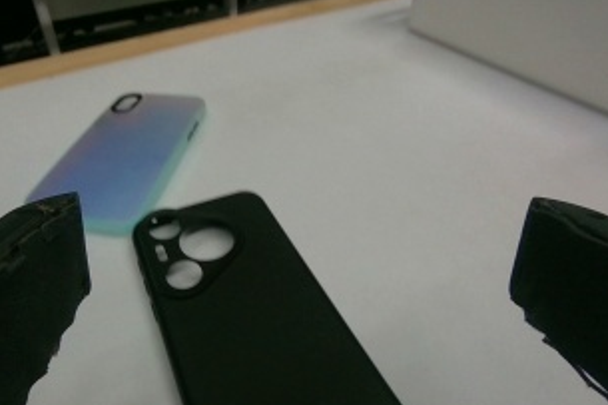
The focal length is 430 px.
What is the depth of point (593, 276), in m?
0.072
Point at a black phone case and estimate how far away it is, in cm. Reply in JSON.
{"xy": [278, 376], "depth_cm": 16.8}
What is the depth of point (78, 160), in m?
0.276
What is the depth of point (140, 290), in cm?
21.3
